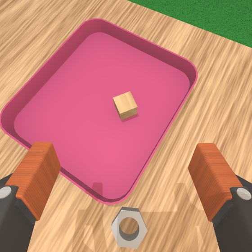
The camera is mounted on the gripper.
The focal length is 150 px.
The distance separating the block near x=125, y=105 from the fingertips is 0.105 m.
